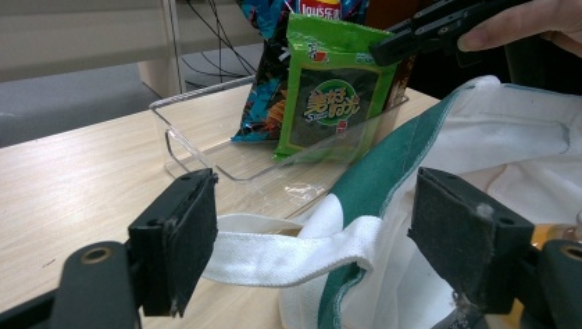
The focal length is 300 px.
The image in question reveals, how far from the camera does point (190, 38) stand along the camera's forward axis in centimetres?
154.1

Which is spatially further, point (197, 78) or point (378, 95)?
point (197, 78)

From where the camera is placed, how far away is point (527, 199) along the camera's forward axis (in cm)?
28.3

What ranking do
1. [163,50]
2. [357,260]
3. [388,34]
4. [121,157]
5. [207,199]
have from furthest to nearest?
1. [163,50]
2. [121,157]
3. [388,34]
4. [357,260]
5. [207,199]

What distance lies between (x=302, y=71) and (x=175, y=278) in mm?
237

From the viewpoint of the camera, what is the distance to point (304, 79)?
0.928 feet

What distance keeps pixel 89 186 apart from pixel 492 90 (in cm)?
37.2

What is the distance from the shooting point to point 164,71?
166.7 centimetres

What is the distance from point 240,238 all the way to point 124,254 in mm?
80

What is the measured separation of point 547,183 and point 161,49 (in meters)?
1.615

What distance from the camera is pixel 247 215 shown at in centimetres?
24.0

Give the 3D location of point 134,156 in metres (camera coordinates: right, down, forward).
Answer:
(-0.185, -0.010, 0.354)

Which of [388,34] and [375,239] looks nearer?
[375,239]

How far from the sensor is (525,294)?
0.067 m

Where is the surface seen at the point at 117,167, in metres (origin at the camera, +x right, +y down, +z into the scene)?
(-0.194, 0.003, 0.335)

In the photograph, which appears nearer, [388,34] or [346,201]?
[346,201]

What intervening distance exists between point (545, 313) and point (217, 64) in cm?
222.3

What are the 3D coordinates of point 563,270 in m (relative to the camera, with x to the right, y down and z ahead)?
(0.053, 0.021, 0.058)

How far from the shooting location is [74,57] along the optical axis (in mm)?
1257

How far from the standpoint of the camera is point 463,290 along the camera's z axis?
78mm

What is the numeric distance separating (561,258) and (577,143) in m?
0.265

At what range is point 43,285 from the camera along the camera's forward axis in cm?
22.1

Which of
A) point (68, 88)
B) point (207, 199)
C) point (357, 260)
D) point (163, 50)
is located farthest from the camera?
point (68, 88)
